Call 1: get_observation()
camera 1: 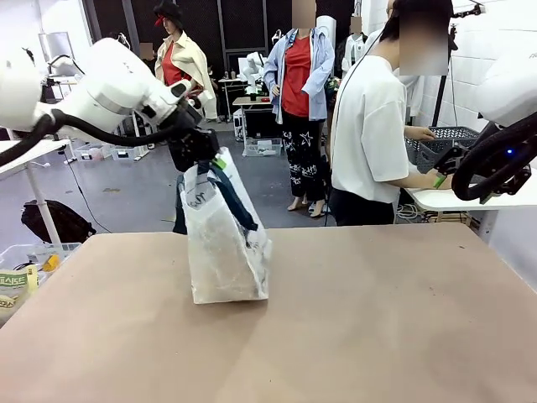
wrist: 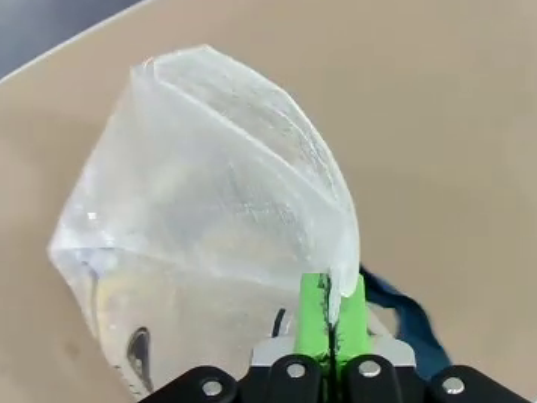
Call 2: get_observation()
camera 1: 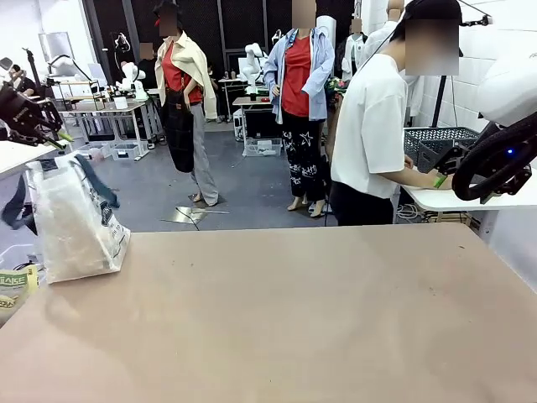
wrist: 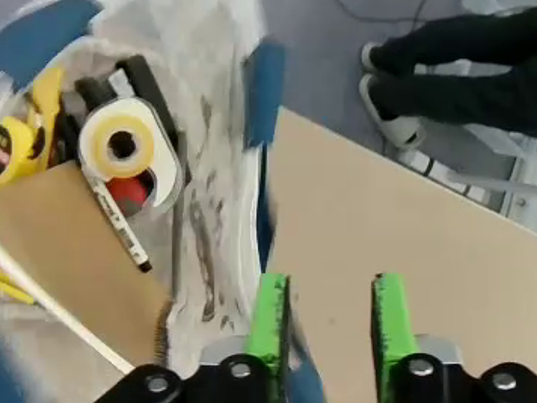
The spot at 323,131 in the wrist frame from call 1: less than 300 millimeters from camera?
no

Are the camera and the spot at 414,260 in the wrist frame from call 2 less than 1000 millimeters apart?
yes

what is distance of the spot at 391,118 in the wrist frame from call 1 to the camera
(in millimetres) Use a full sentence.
The camera depth at the spot at 391,118 in the wrist frame from call 1 is 496 millimeters.

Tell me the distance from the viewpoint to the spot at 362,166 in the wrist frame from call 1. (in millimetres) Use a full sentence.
The distance between the lens and the spot at 362,166 in the wrist frame from call 1 is 484 millimeters.

